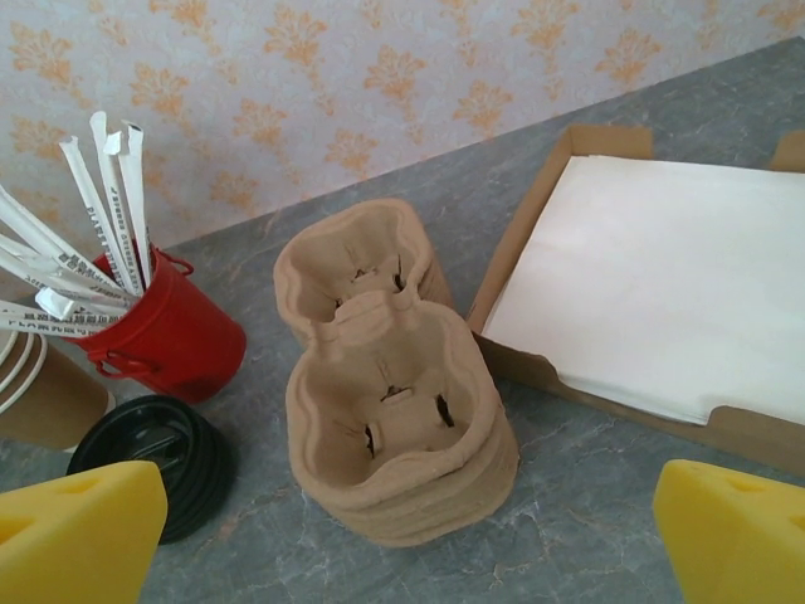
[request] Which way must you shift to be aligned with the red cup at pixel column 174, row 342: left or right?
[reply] left
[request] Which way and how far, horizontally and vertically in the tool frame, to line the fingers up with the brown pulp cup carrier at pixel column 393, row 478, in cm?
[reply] left by 0.7 / down by 9.2
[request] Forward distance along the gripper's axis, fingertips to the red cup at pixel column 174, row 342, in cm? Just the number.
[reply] 25.8
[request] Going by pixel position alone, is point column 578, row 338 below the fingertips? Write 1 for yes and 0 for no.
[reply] 0
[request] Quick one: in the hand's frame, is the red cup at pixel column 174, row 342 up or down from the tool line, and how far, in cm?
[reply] down by 12.5
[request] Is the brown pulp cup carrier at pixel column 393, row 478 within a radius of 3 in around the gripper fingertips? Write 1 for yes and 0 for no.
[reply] 0
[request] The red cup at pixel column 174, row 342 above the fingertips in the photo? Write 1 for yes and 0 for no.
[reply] 1
